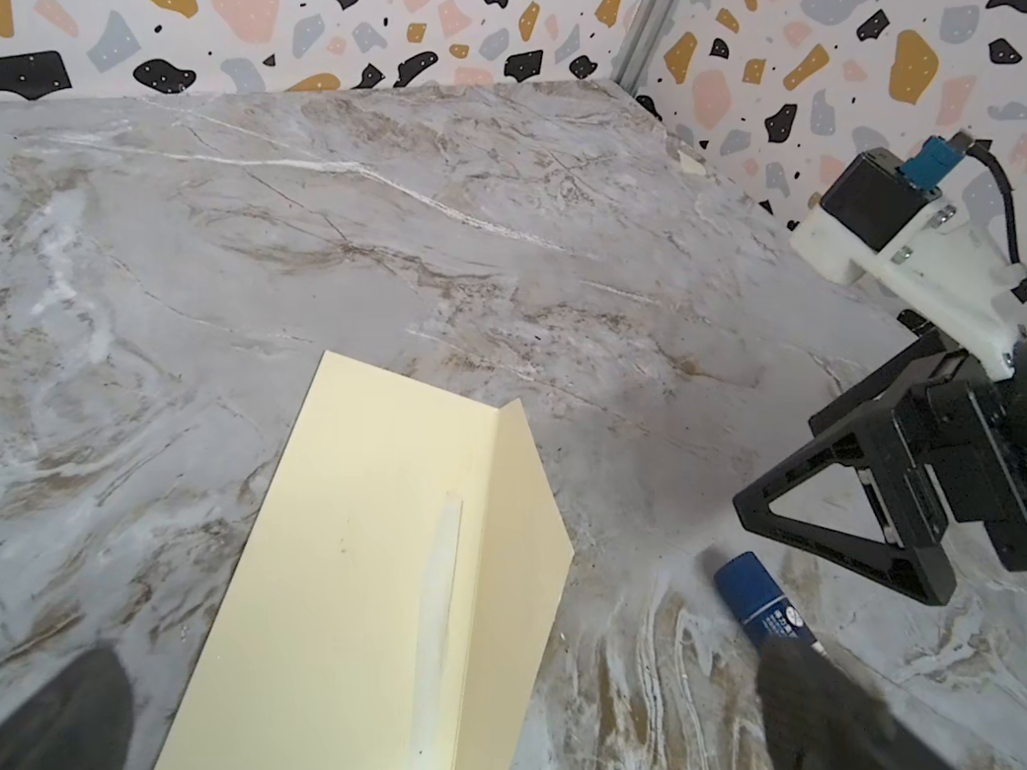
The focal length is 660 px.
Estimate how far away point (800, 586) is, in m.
0.376
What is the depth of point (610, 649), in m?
0.320
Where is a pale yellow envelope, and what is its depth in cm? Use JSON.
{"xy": [343, 735], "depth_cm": 26.4}
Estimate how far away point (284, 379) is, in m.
0.377
